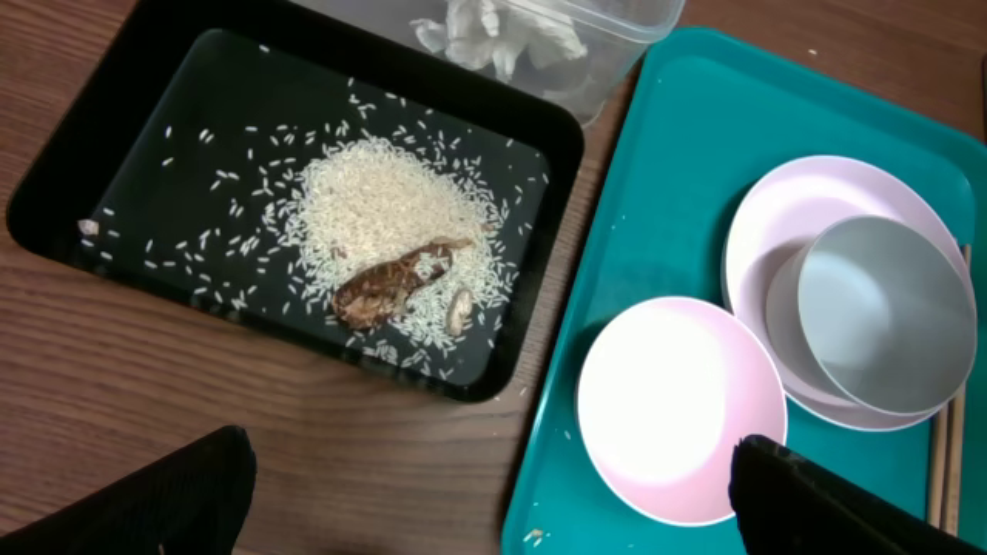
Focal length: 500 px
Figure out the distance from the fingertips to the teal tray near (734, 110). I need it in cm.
36.7
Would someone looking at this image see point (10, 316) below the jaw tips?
no
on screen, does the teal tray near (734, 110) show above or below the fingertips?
above
